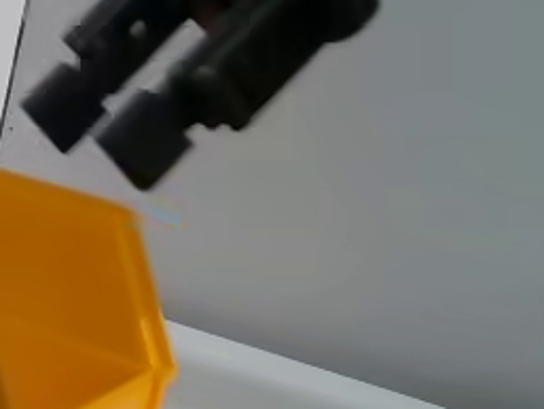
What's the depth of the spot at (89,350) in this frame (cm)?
53.4 cm from the camera.
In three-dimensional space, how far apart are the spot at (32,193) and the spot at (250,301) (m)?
roughly 0.364 m
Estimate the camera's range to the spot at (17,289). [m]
0.541 m from the camera.
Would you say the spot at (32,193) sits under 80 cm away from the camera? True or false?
True
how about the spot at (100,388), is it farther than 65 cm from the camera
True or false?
False
